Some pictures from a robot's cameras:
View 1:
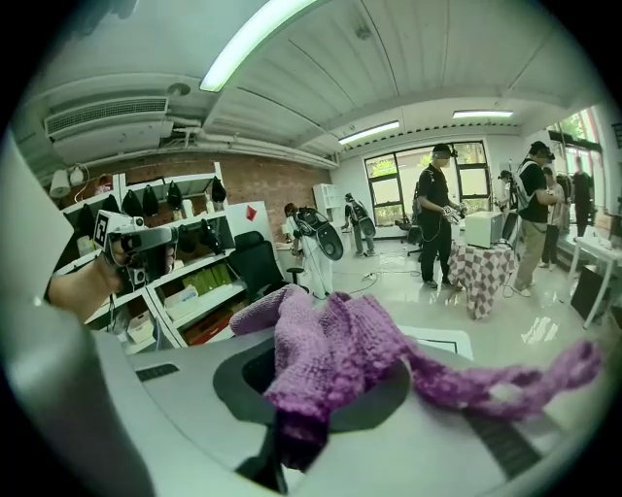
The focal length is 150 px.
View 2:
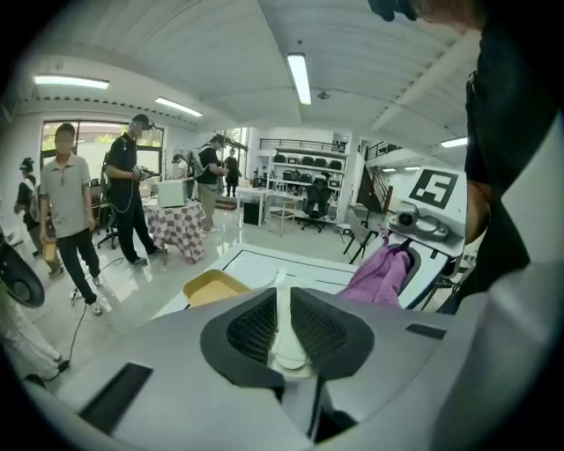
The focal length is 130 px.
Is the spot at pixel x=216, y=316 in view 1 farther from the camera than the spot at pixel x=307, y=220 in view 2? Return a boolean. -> False
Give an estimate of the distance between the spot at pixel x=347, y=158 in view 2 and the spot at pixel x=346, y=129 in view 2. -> Approximately 0.89 m
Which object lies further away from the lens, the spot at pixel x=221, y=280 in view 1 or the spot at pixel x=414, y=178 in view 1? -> The spot at pixel x=414, y=178 in view 1
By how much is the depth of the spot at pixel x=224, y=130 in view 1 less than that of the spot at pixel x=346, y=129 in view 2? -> 1.28 m
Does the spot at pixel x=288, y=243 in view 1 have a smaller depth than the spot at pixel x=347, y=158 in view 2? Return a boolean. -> True
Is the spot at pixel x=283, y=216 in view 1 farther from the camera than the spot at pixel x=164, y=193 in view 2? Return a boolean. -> True
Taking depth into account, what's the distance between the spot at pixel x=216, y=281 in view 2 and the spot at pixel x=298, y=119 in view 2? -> Approximately 4.38 m
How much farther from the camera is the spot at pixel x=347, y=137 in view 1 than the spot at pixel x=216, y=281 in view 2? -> 2.23 m
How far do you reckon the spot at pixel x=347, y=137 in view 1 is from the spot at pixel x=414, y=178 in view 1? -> Approximately 2.71 m
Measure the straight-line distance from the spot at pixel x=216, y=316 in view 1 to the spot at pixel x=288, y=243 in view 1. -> Approximately 1.85 m
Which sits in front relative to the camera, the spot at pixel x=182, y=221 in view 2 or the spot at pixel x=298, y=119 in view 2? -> The spot at pixel x=182, y=221 in view 2
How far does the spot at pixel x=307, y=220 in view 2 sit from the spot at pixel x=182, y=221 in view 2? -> Approximately 3.04 m
